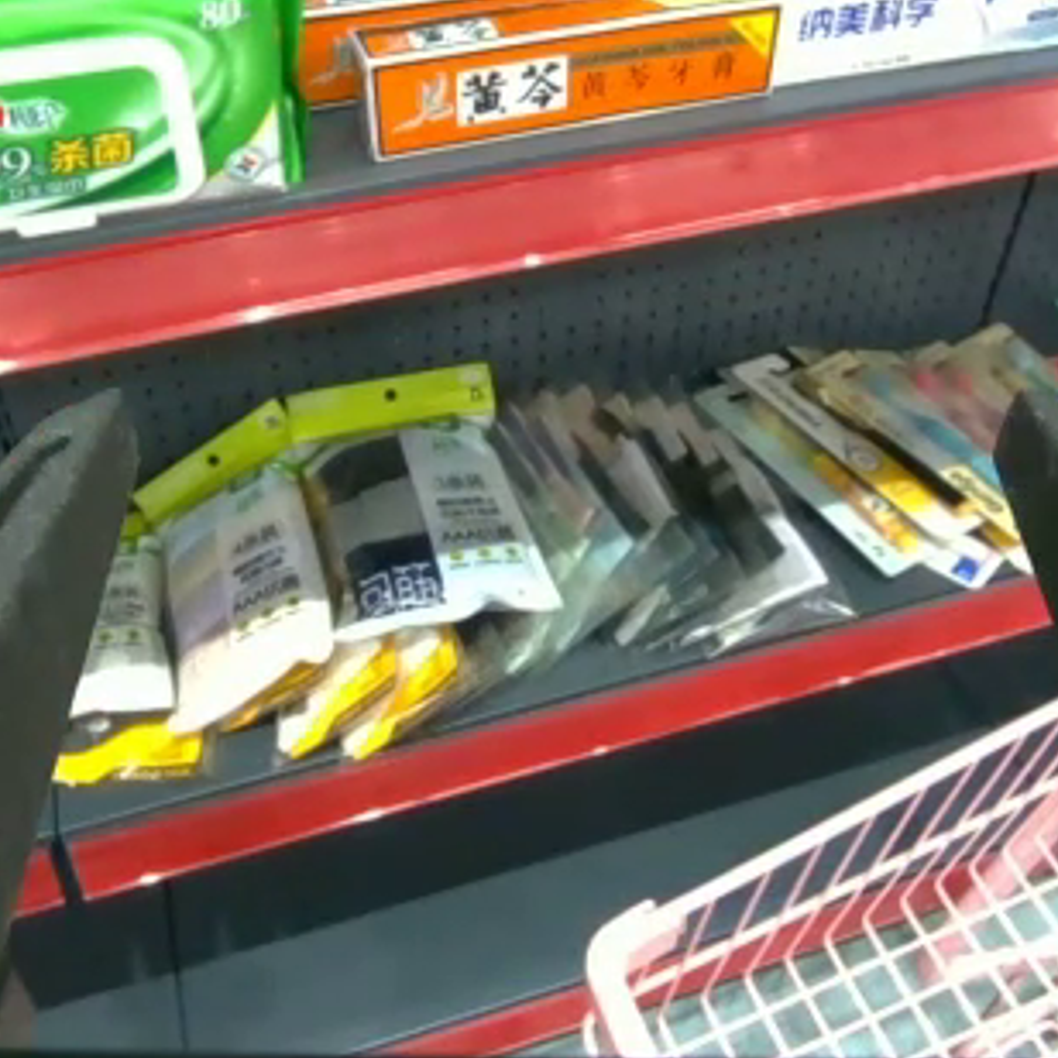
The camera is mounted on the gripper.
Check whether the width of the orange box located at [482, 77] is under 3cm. Nope
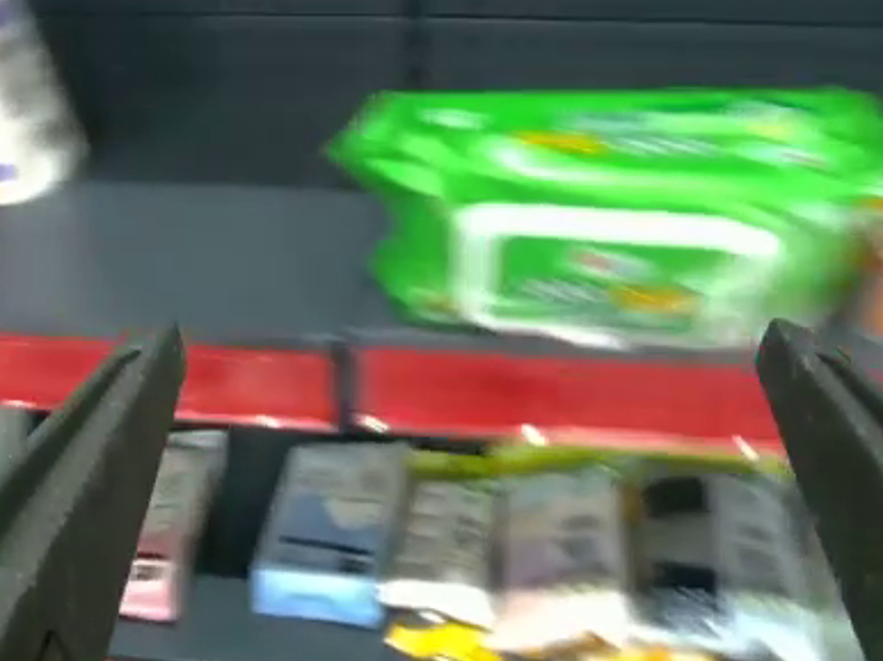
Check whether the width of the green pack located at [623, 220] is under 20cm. Yep
